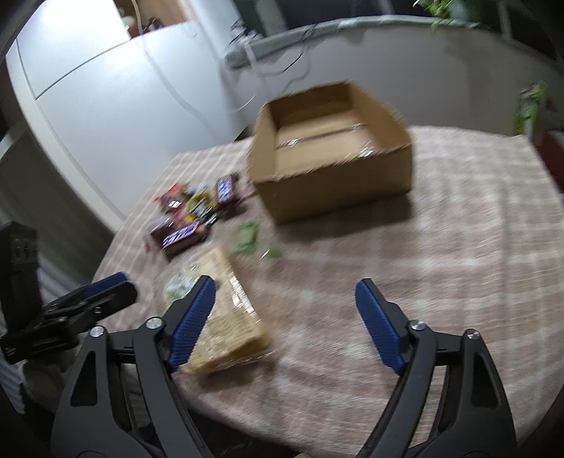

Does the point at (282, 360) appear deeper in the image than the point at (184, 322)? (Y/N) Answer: Y
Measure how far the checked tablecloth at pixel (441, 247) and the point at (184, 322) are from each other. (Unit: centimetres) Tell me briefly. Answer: Around 21.0 centimeters, point to point.
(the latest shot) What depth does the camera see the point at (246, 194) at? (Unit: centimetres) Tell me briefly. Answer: Around 30.8 centimeters.
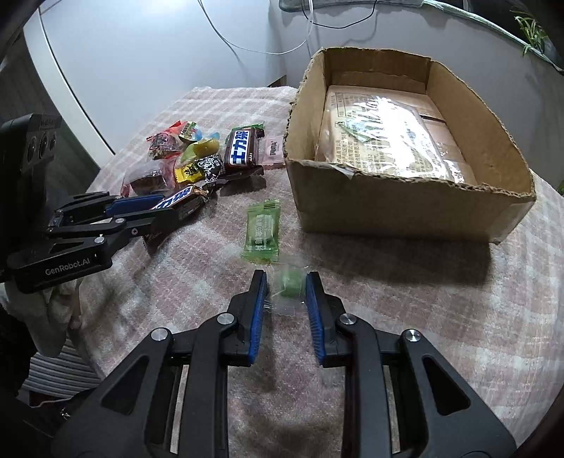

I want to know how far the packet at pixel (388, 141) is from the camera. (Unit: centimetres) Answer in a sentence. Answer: It's roughly 12.9 centimeters from the lens.
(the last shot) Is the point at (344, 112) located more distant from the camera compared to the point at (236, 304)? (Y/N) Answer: Y
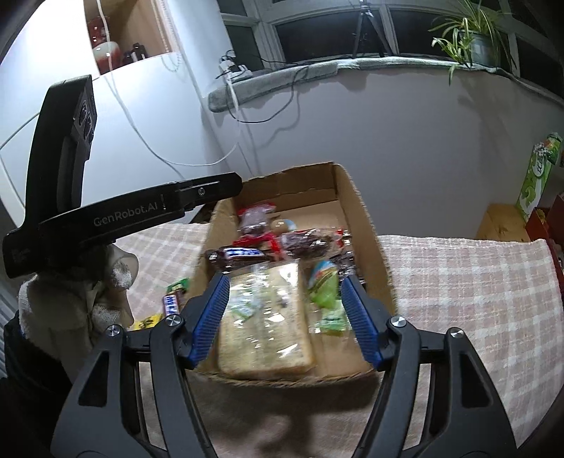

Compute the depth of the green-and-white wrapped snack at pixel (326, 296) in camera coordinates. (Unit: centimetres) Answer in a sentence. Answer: The camera is 19.1 centimeters from the green-and-white wrapped snack at pixel (326, 296).
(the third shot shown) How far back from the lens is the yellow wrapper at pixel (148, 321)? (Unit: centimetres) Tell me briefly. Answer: Estimated at 23.4 centimeters.
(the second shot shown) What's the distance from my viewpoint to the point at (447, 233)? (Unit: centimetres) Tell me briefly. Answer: Somewhere near 10.8 centimeters.
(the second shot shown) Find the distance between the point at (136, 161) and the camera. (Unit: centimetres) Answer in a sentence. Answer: The depth is 26.4 centimeters.
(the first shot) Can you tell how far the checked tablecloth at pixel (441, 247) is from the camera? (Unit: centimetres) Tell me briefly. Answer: Somewhere near 16.5 centimeters.
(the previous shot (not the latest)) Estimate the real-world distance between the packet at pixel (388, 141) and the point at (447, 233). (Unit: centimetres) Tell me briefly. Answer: Looks like 7.3 centimeters.
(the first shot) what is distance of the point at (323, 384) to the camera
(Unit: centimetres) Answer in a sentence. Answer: The point at (323, 384) sits about 12.8 centimeters away.
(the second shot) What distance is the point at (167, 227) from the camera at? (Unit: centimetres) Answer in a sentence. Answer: The depth is 15.7 centimeters.
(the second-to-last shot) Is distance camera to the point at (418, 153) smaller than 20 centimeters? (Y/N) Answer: Y
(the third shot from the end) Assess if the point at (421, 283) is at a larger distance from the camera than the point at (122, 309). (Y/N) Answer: Y
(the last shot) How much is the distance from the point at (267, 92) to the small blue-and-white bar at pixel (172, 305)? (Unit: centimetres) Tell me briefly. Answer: Approximately 58.3 centimeters.
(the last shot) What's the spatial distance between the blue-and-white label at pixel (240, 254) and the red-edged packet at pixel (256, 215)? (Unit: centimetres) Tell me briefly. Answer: About 7.1 centimeters, straight-line.
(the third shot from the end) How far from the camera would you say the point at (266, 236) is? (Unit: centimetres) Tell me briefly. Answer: Approximately 24.5 centimeters.
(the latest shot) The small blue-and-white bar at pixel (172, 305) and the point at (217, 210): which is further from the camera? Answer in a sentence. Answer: I think the point at (217, 210).
